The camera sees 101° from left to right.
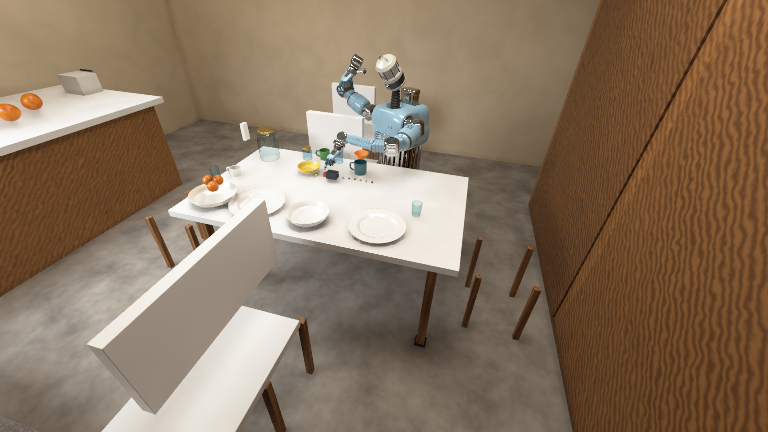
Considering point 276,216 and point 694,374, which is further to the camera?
point 276,216

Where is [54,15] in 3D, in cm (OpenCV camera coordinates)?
(-322.0, -195.9, 311.8)

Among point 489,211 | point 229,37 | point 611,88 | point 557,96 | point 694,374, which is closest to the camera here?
point 694,374

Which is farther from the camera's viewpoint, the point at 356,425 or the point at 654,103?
the point at 356,425

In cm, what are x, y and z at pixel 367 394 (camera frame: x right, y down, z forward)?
(-8.9, 96.1, 171.9)

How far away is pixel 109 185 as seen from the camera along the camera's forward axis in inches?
106.44

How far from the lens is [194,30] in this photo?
4.31 meters

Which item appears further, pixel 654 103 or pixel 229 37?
pixel 229 37

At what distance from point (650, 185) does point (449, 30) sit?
9.751 feet

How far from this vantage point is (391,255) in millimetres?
1536

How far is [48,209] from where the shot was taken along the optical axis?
7.614ft

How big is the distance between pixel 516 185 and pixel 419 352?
2.49 meters

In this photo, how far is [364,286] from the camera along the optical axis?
7.690ft

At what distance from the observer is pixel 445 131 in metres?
4.18

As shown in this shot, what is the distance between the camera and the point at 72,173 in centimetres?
242.6

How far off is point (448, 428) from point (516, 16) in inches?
147.15

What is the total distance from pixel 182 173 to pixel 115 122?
39.67 inches

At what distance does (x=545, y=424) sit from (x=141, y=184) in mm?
3636

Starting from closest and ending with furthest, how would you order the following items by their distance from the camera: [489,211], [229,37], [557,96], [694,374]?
[694,374] → [489,211] → [557,96] → [229,37]

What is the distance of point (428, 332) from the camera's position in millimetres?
2047

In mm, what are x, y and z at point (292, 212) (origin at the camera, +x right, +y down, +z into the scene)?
(-504, -19, 1759)

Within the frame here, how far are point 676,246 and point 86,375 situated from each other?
2828mm

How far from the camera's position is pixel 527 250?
2060 mm
